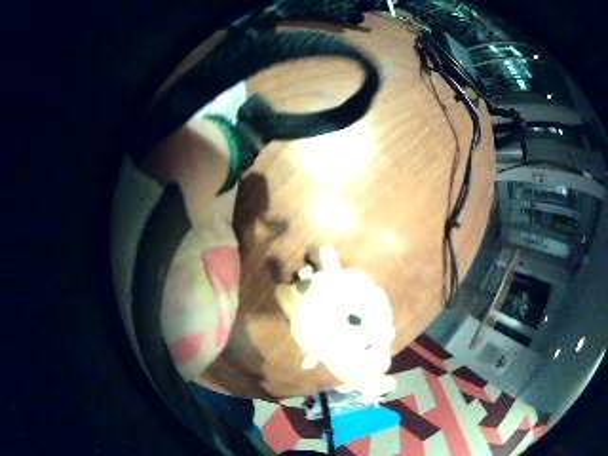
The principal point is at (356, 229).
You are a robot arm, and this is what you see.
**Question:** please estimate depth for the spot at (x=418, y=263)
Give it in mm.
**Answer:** 138mm

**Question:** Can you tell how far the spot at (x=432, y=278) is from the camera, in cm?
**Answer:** 15.0cm

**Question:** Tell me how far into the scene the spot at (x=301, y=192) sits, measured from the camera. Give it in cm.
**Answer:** 9.1cm

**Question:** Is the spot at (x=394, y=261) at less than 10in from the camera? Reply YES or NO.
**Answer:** YES

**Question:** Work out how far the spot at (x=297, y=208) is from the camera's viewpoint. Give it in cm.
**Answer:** 9.2cm

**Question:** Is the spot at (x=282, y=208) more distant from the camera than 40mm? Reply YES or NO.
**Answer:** YES

